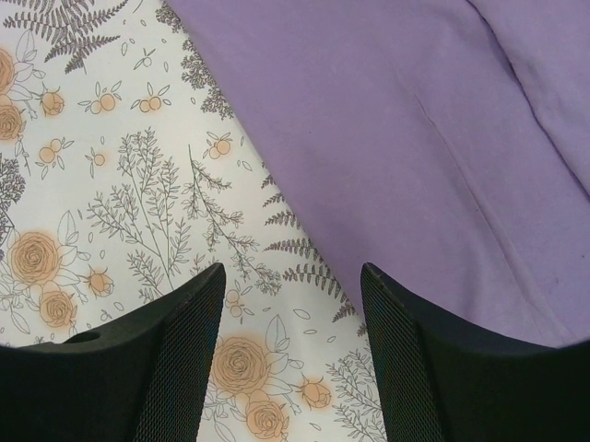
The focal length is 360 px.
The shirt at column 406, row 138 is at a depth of 9.6 inches.
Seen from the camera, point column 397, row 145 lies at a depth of 9.6 inches.
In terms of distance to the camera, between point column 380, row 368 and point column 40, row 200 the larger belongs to point column 40, row 200.
